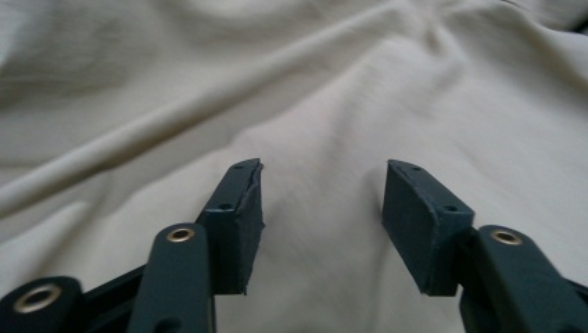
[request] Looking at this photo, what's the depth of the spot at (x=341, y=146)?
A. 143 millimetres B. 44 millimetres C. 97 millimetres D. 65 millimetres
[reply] A
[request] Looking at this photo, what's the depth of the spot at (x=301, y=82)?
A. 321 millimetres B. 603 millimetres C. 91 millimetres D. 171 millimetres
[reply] D
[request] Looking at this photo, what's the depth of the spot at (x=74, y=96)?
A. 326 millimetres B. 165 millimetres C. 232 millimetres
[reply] B
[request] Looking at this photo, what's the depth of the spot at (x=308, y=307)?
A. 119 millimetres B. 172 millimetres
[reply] A
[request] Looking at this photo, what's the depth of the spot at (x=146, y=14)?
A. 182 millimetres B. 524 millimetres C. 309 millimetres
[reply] A
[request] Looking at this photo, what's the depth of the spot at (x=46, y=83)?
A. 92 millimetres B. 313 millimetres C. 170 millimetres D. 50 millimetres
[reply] C
